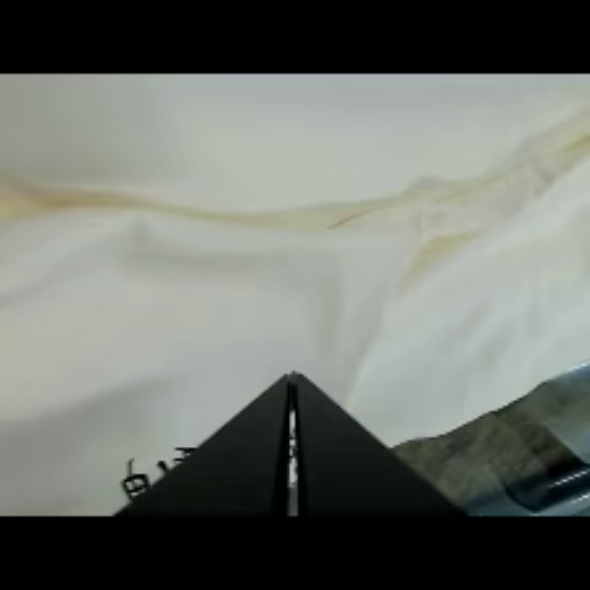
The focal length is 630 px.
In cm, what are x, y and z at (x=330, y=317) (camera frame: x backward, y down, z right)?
(-28.0, 0.5, 2.5)

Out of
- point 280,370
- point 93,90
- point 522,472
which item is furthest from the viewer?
point 522,472

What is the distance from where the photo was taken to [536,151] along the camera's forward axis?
300 millimetres

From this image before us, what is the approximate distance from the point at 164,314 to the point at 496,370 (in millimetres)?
195

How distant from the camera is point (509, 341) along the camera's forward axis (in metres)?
0.342

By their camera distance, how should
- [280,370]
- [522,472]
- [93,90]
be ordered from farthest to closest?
[522,472], [280,370], [93,90]

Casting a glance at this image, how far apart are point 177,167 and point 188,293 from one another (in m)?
0.049

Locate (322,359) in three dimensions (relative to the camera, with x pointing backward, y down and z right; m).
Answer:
(-0.287, 0.025, 0.022)

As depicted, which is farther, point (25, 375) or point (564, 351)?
point (564, 351)

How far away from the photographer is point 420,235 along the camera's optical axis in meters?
0.287

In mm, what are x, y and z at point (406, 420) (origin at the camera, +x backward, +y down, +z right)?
(-327, 59, 68)

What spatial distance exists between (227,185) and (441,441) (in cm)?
19.8

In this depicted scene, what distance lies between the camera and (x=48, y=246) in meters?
0.214

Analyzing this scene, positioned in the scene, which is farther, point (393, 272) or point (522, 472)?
point (522, 472)

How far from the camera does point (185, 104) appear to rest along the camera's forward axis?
21.7cm

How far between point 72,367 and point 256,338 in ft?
0.247

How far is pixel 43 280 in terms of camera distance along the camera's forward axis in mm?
217

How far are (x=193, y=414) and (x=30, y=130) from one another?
129 mm

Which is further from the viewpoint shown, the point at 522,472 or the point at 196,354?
the point at 522,472

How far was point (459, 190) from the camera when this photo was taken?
288mm

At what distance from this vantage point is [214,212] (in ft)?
0.777

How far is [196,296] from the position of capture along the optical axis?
24.6 centimetres

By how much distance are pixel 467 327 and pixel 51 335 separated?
0.667ft
